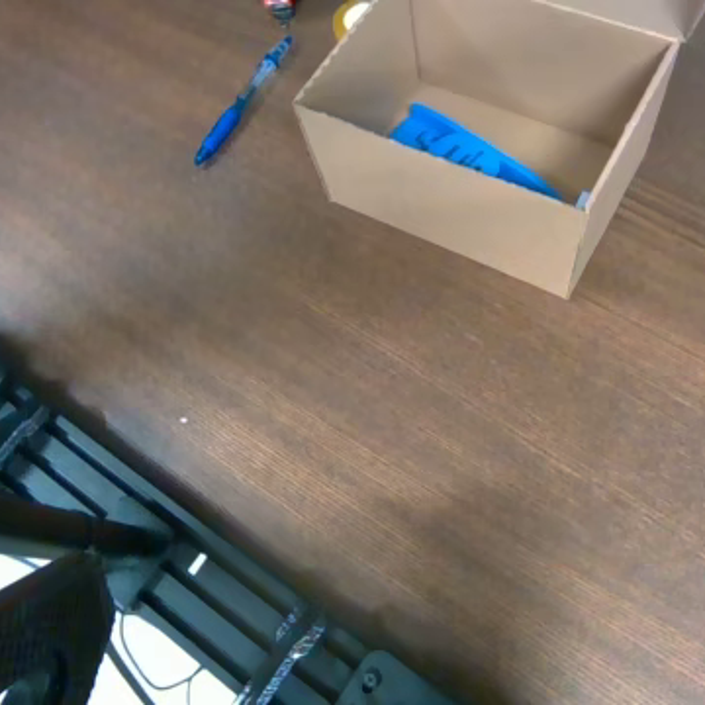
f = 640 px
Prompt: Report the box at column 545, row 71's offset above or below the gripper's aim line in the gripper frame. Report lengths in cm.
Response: 6.5 centimetres up

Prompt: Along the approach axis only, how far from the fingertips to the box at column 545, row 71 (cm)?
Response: Around 41.4 centimetres

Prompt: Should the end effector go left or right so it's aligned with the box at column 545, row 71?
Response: Right

